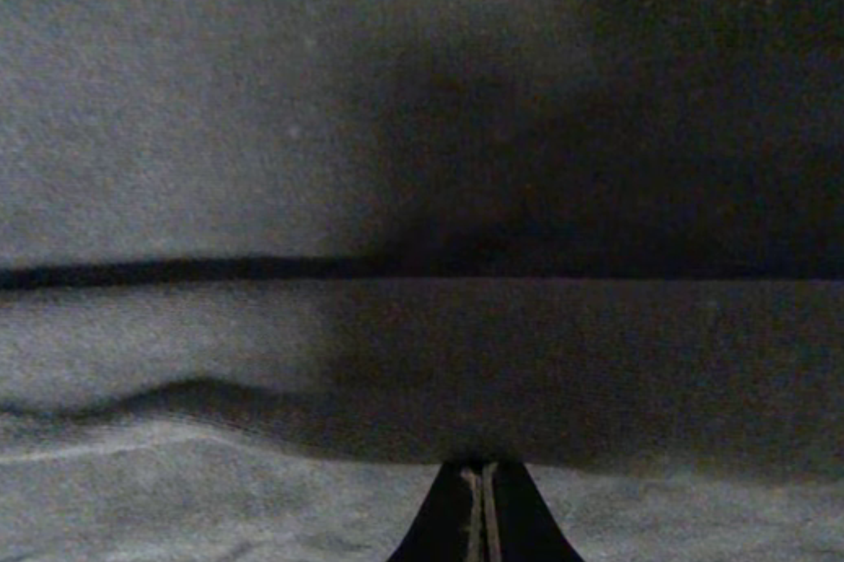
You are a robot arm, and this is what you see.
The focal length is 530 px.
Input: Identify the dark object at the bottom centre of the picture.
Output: It looks like the black tips of the gripper's fingers, nearly closed together.
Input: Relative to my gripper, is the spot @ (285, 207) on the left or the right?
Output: left
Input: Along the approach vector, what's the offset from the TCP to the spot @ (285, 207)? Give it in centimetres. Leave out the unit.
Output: 1.8
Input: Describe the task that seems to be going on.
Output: The gripper seems to be handling or folding a piece of cloth, though the exact task isn't clear.
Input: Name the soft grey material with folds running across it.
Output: Grey fabric or cloth
